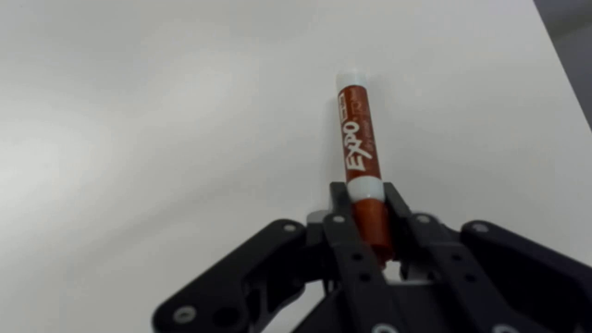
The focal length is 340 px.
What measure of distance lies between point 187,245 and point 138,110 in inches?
3.69

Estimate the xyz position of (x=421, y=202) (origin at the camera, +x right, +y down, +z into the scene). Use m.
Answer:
(0.096, 0.027, 0.264)

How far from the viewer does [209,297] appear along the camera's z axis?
8.8 cm

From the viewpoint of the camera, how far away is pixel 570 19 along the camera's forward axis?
3.047 ft

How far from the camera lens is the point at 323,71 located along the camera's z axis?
0.245 m

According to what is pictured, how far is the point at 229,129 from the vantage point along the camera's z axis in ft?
0.756

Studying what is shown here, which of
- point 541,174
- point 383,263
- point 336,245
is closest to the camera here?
point 336,245

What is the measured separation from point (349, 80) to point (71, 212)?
19.0 cm

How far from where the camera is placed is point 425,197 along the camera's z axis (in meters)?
0.265

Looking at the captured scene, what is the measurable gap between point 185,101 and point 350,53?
0.401 feet

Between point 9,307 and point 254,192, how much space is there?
0.161 meters

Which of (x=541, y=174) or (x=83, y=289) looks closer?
(x=83, y=289)

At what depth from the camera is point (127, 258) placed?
0.714 ft

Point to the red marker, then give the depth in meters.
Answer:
(359, 134), 0.181 meters

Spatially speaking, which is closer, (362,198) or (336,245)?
(336,245)

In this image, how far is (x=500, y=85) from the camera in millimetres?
278

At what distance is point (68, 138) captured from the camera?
0.209m

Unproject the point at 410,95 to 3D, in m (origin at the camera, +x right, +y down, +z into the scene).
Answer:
(0.087, -0.056, 0.261)
